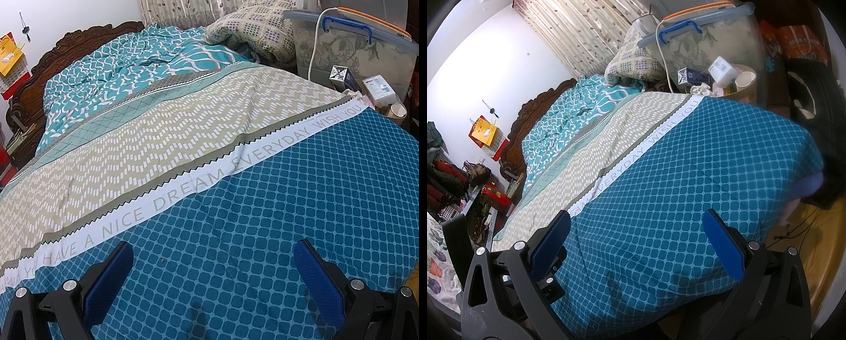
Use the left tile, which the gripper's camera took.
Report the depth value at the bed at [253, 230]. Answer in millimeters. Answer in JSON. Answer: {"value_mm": 190}
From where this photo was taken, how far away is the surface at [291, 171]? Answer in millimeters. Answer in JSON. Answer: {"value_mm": 237}
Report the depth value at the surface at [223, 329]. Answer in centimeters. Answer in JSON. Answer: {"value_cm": 13}
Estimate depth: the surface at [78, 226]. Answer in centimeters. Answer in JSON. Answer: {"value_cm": 24}
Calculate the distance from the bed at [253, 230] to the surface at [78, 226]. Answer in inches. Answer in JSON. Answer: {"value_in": 10}
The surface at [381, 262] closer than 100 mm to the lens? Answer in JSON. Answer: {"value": false}
